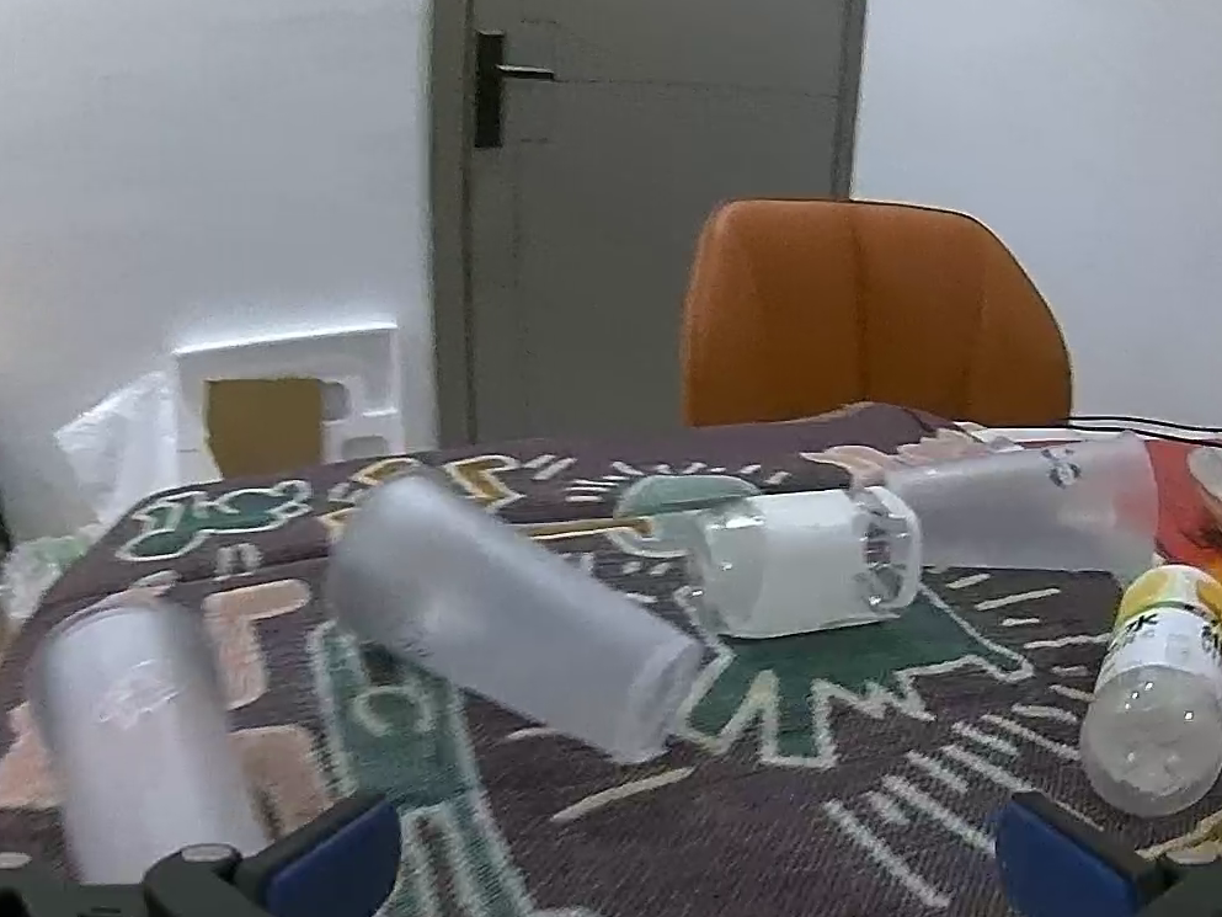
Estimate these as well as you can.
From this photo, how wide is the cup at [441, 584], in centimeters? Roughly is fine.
7 cm

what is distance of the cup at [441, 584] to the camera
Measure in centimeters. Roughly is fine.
36 cm

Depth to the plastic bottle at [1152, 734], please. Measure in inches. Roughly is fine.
13 in

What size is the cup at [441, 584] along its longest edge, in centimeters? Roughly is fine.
16 cm

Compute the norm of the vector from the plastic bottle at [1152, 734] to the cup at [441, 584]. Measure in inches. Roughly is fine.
11 in

